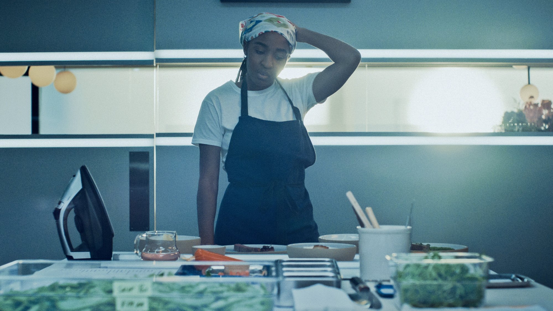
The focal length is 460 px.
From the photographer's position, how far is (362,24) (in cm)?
235

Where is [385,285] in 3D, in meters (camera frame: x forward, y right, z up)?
(0.83, 0.20, -0.24)

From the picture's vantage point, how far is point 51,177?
2402 mm

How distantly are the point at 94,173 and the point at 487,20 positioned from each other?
218 centimetres

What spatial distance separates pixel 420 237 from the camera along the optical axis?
2.31 meters

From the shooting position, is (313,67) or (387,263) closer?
(387,263)

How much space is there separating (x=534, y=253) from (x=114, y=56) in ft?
7.79

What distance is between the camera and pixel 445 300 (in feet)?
2.11

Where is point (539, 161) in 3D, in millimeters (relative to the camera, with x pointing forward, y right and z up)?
(2340, 1344, -31)

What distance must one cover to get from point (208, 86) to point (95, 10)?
71 centimetres

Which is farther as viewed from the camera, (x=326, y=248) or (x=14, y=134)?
(x=14, y=134)

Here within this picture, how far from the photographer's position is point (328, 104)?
2408mm

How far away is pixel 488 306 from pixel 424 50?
1830 millimetres

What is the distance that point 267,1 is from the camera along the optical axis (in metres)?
2.37

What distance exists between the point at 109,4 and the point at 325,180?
1.46 m

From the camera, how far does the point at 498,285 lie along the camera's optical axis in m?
0.85

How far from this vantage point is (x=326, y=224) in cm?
234

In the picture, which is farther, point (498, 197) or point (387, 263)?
point (498, 197)

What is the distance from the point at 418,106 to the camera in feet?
7.82

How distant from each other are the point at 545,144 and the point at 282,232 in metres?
1.53

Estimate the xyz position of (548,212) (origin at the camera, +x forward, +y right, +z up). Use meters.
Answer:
(2.35, 1.40, -0.29)
